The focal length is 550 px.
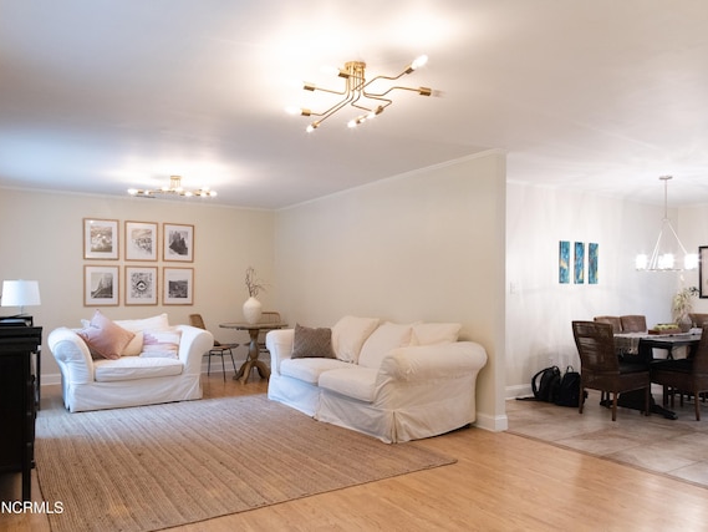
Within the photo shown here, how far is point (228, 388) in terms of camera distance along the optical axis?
672cm

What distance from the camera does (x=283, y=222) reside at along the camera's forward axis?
27.4ft

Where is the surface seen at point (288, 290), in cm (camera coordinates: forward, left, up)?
(819, 98, -37)

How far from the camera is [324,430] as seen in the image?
4.80 m

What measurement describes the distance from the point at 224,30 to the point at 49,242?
18.0 ft

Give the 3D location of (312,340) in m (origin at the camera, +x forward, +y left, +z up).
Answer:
(5.91, 0.44, -0.80)

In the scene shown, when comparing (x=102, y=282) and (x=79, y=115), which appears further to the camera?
(x=102, y=282)

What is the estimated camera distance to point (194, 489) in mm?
3416

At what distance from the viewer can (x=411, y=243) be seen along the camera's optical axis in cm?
577

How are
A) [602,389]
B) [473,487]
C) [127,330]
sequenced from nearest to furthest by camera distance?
[473,487], [602,389], [127,330]

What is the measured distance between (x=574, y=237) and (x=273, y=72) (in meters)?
4.94

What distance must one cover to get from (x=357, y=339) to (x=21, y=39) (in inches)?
156

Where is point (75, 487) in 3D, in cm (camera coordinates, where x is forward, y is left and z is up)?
(340, 172, -137)

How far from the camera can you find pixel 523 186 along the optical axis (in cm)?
631

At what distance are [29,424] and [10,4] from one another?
7.24ft

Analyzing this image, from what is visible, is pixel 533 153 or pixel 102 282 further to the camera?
pixel 102 282

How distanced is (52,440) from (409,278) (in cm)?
354

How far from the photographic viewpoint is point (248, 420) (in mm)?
5117

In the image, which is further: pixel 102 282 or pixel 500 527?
pixel 102 282

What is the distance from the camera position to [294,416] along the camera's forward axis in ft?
17.3

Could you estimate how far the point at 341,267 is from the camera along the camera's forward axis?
6925 millimetres

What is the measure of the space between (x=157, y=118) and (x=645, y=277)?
263 inches

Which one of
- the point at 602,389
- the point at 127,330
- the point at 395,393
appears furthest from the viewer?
the point at 127,330
